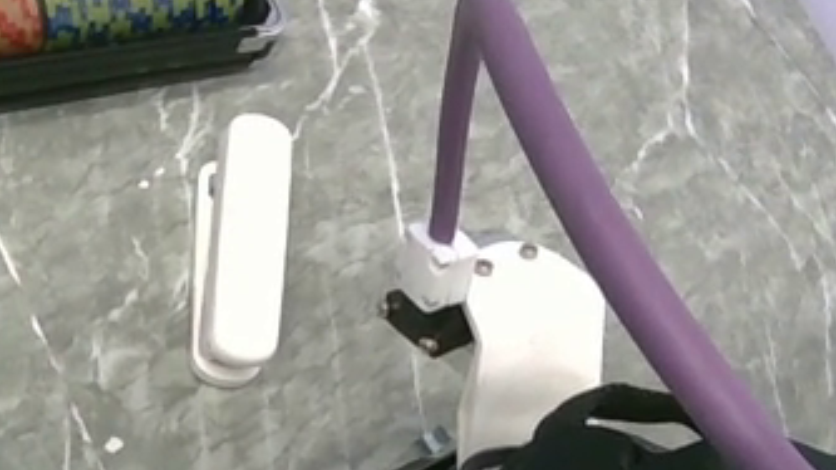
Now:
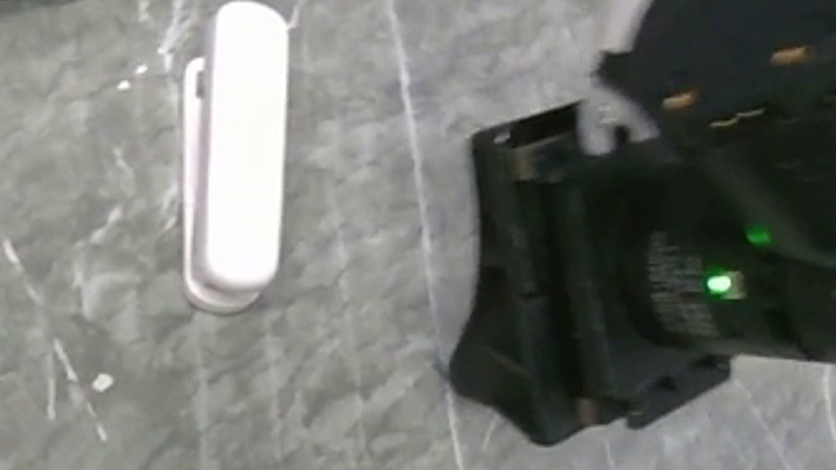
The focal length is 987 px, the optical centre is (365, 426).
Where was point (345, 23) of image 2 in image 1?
[342, 137]
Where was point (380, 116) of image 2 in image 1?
[372, 218]
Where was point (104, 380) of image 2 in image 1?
[115, 443]
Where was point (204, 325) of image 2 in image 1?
[208, 397]
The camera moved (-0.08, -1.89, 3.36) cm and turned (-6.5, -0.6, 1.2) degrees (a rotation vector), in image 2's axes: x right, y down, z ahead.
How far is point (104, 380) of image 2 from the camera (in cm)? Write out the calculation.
Same point in image 1: (115, 443)
Lens distortion: small
Without the rotation = (115, 443) rotated by (6.5, 0.6, -1.2) degrees = (124, 336)
Disparity in y = 336 - 380 = -44 px
Pixels from centre = 336 - 426 = -90 px
Depth = (focal length * move down - pixels from centre * move ahead) / disparity = (987 * (-1.89) - (-90) * 3.36) / (-44) = (-1865.43 - (-302.4)) / (-44) = -1563.03 / (-44) = 35.5 cm
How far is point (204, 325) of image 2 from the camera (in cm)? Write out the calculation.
Same point in image 1: (208, 397)
Lens distortion: small
Without the rotation = (208, 397) rotated by (6.5, 0.6, -1.2) degrees = (215, 287)
Disparity in y = 287 - 325 = -38 px
Pixels from centre = 287 - 426 = -139 px
Depth = (focal length * move down - pixels from centre * move ahead) / disparity = (987 * (-1.89) - (-139) * 3.36) / (-38) = (-1865.43 - (-467.04)) / (-38) = -1398.39 / (-38) = 36.8 cm
